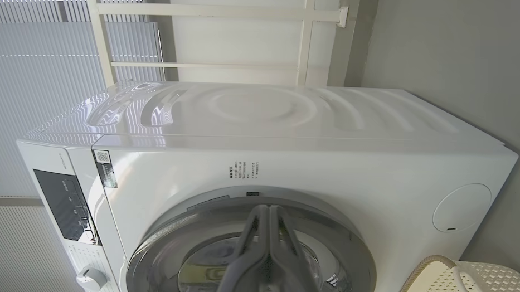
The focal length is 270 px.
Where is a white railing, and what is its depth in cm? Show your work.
Position in the image: (304, 14)
Opposite edges: (92, 27), (311, 27)
Size in pixels = 311 - 92 = 219 px
Real size ~ 77.7 cm
Depth = focal length * real size / size in pixels = 270 * 77.7 / 219 = 95.8 cm
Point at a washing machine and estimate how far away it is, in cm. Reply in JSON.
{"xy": [155, 164], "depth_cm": 38.7}
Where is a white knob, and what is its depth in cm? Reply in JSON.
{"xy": [91, 278], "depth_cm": 50.8}
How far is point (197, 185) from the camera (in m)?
0.408
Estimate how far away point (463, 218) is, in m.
0.458
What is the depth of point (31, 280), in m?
1.723
